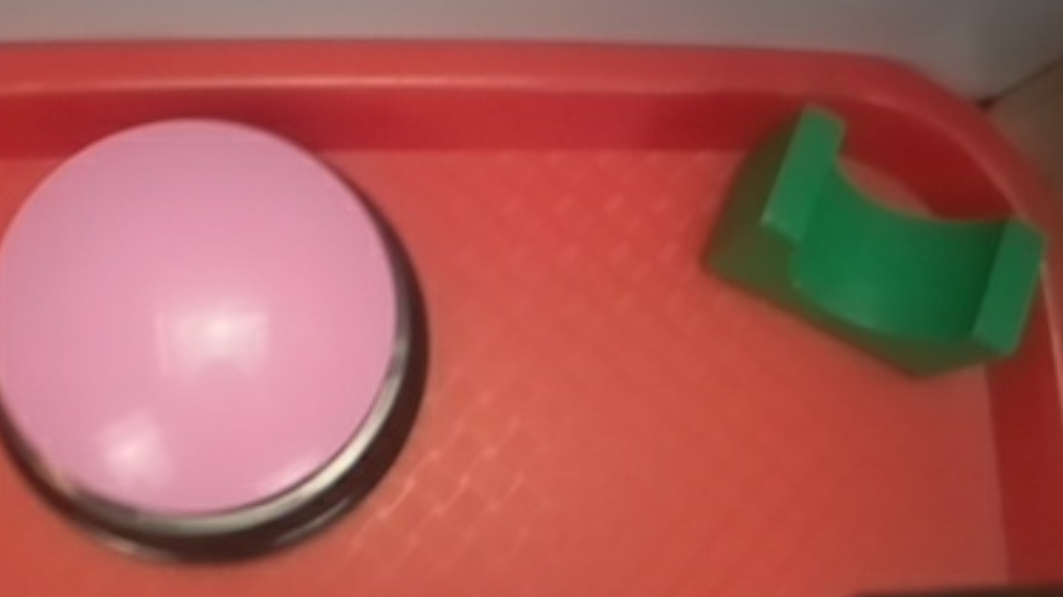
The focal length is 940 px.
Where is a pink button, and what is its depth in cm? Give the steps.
Position in the image: (200, 319)
Edge pixels: (186, 120), (217, 537)
Size in pixels = √((217 - 186)² + (537 - 120)²) = 418 px
Physical size ≈ 7.3 cm
Distance from the camera = focal length × physical size / size in pixels = 940 × 7.3 / 418 = 16.4 cm
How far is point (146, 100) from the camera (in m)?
0.181
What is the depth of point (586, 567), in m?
0.194
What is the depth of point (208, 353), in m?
0.155
